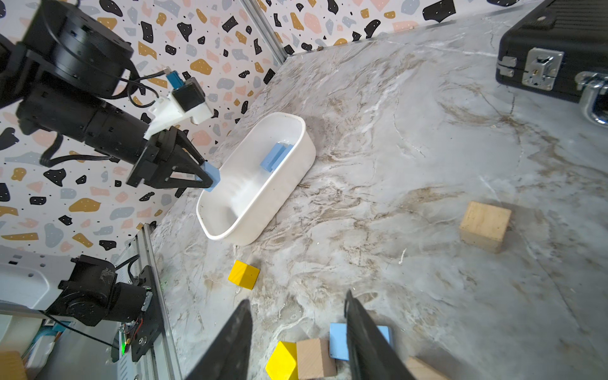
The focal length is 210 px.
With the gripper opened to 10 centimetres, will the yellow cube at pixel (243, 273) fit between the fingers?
yes
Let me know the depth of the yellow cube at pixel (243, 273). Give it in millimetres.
Estimated at 313 millimetres.
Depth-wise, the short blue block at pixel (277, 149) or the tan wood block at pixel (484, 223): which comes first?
It looks like the tan wood block is nearer.
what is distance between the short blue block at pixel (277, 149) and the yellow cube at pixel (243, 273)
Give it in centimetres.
Somewhere around 24.3 centimetres.
